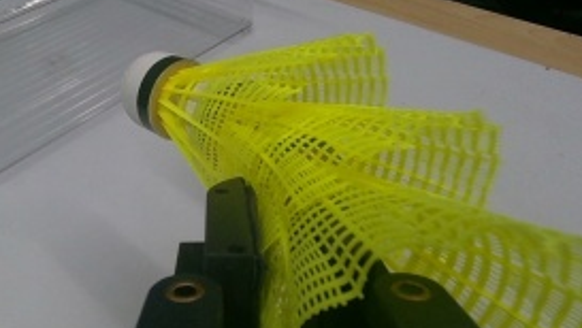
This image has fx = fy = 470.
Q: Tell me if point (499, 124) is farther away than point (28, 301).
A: Yes.
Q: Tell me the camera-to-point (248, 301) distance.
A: 74mm.
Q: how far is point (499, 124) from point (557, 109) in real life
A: 39mm.
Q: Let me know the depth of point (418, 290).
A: 74mm.
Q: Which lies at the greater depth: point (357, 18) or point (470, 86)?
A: Point (357, 18).
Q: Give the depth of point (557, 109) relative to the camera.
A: 285mm.
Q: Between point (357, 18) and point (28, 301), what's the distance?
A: 296mm.
